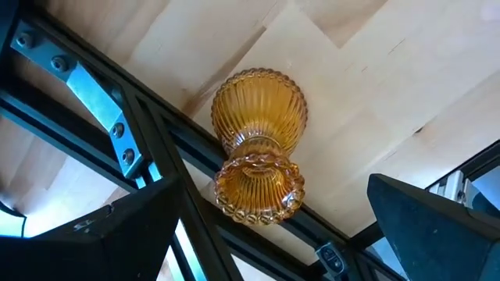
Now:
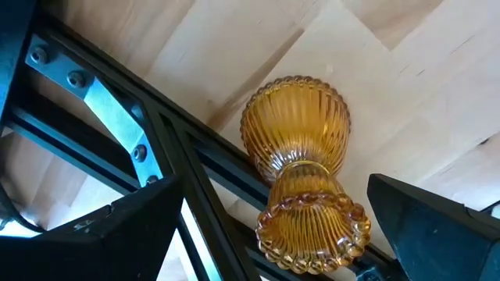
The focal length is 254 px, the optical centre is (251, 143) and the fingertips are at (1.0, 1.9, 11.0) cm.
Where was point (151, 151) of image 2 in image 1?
[129, 130]
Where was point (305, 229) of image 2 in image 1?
[257, 191]
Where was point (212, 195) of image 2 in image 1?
[186, 176]
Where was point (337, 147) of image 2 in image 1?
[294, 131]
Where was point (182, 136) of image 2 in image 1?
[157, 118]
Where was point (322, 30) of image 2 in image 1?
[282, 29]
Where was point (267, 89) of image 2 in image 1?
[234, 79]
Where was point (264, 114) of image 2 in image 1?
[230, 100]
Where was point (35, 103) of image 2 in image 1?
[17, 87]
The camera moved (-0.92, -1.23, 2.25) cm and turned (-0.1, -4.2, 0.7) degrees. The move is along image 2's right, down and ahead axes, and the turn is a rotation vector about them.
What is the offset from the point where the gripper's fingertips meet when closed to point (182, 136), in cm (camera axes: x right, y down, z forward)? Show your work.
Match in image 1: (157, 118)
Lens distortion: small
With the camera's turn undone = (157, 118) rotated by (0.1, 4.2, -0.7) degrees = (177, 119)
Parallax in y = 119 - 136 = -17 px
Pixels from centre = 119 - 143 = -24 px
Depth = (focal length · move down - pixels from centre · move ahead) / parallax = (254 · (-1.23) - (-24) · 2.25) / (-17) = (-312.42 - (-54)) / (-17) = -258.42 / (-17) = 15.2 cm
Right of the camera = (x - centre x) · depth / focal length = (182 - 251) · 15.2 / 254 = -4.1 cm
Down from the camera = (y - centre y) · depth / focal length = (136 - 143) · 15.2 / 254 = -0.4 cm
Offset = (right, down, depth) - fingertips = (-4.1, -0.4, 15.2) - (1.0, 1.9, 11.0) = (-5.1, -2.3, 4.2) cm
Is that point where the fingertips would close? no
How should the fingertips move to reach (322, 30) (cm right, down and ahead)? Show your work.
Match in image 1: (282, 29)
Lens distortion: small
With the camera's turn undone = (282, 29) rotated by (0.1, 4.2, -0.7) degrees = (300, 27)
Parallax in x = 300 - 322 = -22 px
Pixels from centre = 300 - 251 = 49 px
Depth = (focal length · move right - pixels from centre · move ahead) / parallax = (254 · (-0.92) - 49 · 2.25) / (-22) = (-233.68 - 110.25) / (-22) = -343.93 / (-22) = 15.6 cm
Right of the camera = (x - centre x) · depth / focal length = (322 - 251) · 15.6 / 254 = 4.4 cm
Down from the camera = (y - centre y) · depth / focal length = (30 - 143) · 15.6 / 254 = -6.9 cm
Offset = (right, down, depth) - fingertips = (4.4, -6.9, 15.6) - (1.0, 1.9, 11.0) = (3.4, -8.8, 4.6) cm
Is that point where the fingertips would close? no
